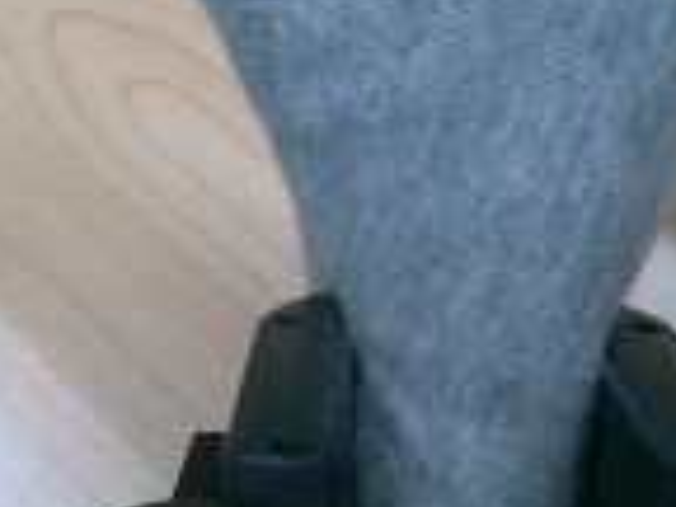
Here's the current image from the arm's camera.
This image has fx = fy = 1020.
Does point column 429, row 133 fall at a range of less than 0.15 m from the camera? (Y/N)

Y

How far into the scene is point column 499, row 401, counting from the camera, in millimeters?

The depth is 89 mm.

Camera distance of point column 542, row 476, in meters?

It's roughly 0.090 m from the lens.

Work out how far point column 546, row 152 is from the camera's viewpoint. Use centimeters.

Its depth is about 8.7 cm.

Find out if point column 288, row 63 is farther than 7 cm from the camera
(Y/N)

Y

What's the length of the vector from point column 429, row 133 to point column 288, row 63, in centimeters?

That's roughly 1.4 cm.

